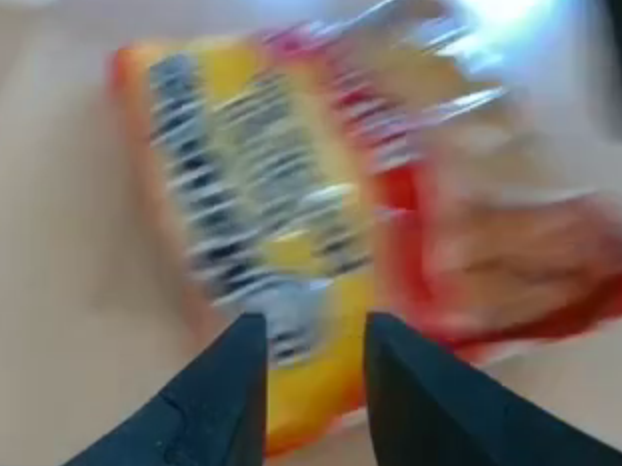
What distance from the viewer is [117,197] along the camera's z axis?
0.183 meters

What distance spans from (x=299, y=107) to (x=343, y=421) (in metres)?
0.080

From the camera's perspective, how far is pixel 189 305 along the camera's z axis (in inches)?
6.60

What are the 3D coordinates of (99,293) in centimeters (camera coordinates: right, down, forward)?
(-5.5, 1.6, 16.3)

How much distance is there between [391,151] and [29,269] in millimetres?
98

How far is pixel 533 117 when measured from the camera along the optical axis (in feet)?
0.812

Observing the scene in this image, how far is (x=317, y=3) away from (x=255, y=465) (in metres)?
0.216

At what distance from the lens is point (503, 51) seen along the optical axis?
0.883 ft

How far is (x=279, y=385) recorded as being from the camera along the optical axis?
0.137 metres

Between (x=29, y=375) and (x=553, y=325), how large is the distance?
12.2 cm

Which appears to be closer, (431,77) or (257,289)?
(257,289)

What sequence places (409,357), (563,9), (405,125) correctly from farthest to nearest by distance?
(563,9) > (405,125) > (409,357)

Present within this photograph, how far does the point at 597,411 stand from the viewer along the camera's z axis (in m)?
0.179

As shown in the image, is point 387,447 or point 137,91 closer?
point 387,447

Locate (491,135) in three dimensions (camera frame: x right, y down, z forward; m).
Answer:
(0.047, -0.026, 0.175)

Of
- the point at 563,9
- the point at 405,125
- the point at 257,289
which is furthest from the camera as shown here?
the point at 563,9

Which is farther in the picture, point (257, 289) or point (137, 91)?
point (137, 91)

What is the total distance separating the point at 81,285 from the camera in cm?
16.4

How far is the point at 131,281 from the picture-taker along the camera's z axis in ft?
0.550

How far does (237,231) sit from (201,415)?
85 mm

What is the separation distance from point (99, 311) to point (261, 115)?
0.065 m

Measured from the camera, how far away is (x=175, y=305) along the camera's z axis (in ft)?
0.547

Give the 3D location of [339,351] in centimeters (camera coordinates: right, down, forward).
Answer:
(0.6, 2.5, 14.1)
